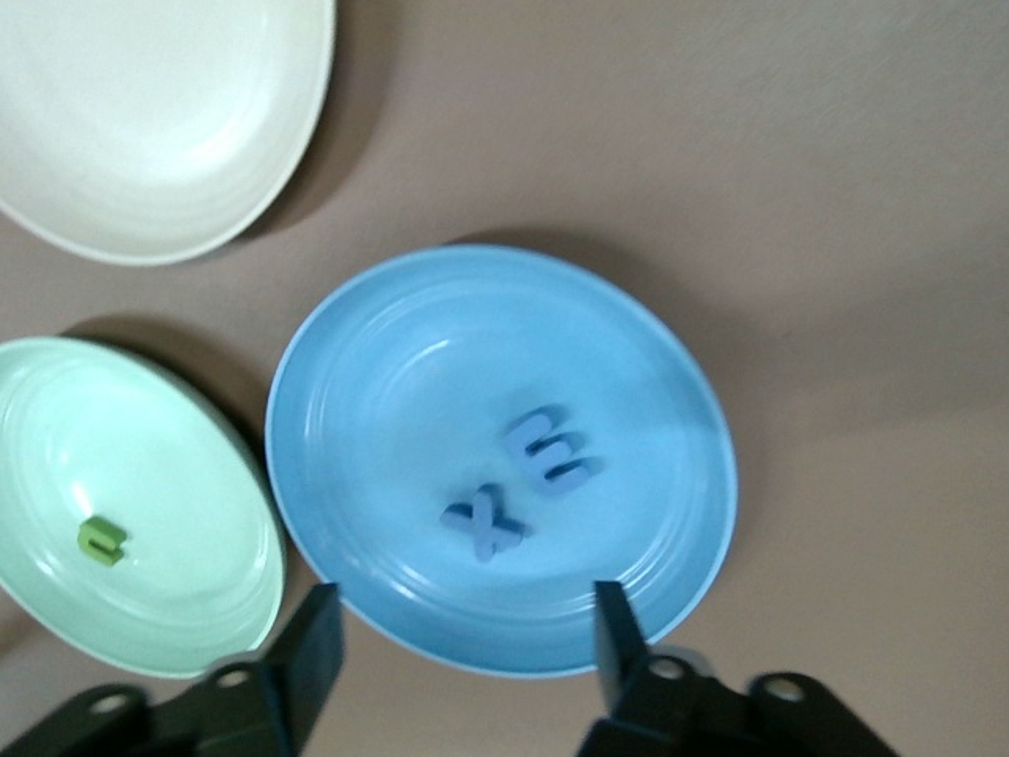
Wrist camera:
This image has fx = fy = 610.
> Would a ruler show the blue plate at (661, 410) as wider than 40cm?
Nope.
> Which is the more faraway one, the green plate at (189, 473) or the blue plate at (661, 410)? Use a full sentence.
In this photo, of the green plate at (189, 473) and the blue plate at (661, 410), the more distant one is the green plate.
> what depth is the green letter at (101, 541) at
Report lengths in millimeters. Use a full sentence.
The camera sees the green letter at (101, 541) at a depth of 347mm.
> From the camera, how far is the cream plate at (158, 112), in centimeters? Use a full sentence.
From the lens, the cream plate at (158, 112) is about 25.5cm away.
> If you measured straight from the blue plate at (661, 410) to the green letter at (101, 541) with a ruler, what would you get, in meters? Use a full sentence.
The vector from the blue plate at (661, 410) to the green letter at (101, 541) has a length of 0.323m.
